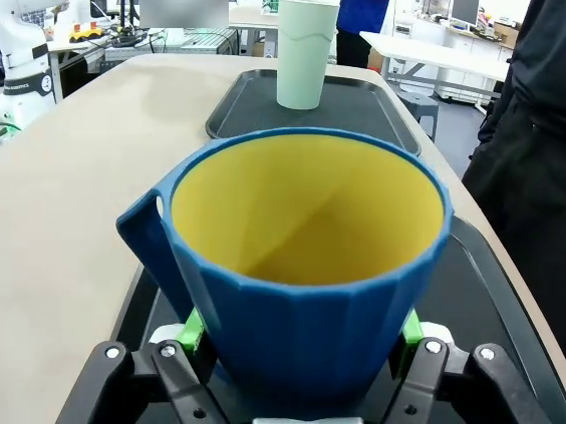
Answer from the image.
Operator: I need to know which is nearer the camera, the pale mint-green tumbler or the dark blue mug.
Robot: the dark blue mug
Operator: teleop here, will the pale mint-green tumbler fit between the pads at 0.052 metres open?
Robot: nope
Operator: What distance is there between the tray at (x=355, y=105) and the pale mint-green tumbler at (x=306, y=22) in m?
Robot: about 0.169 metres
